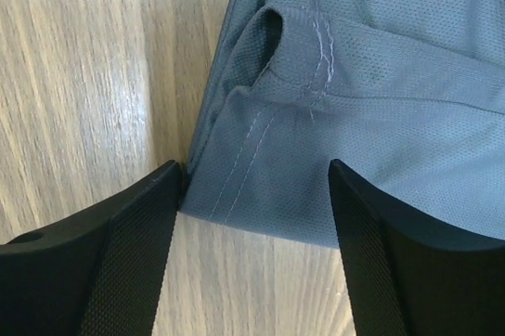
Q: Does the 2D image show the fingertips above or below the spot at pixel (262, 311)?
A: Above.
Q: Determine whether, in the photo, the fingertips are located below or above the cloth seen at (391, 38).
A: Below.
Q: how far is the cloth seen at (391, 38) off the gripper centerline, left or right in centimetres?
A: 5.1 cm to the right.
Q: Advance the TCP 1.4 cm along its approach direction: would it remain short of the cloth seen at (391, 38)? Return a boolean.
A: True
